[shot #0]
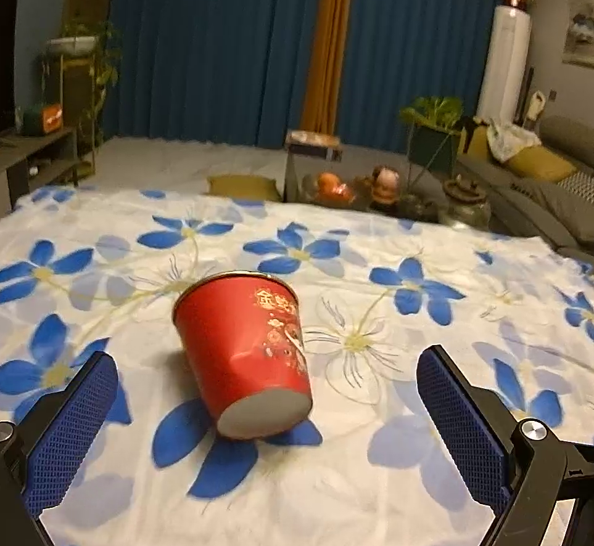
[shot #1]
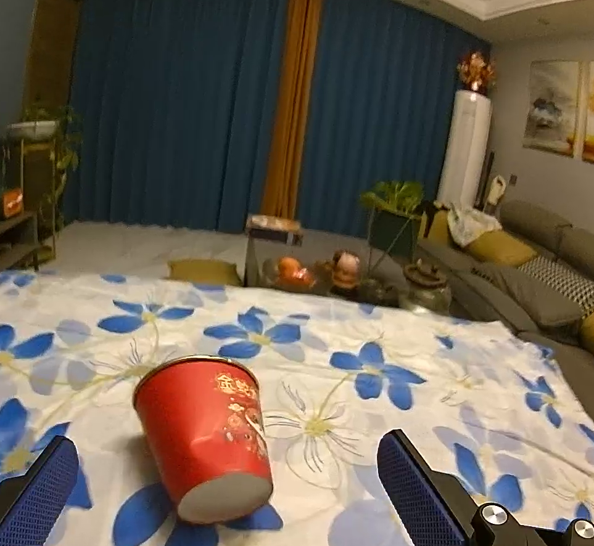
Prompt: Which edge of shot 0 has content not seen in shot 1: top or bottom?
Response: bottom

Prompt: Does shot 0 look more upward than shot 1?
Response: no

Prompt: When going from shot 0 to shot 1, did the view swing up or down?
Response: up

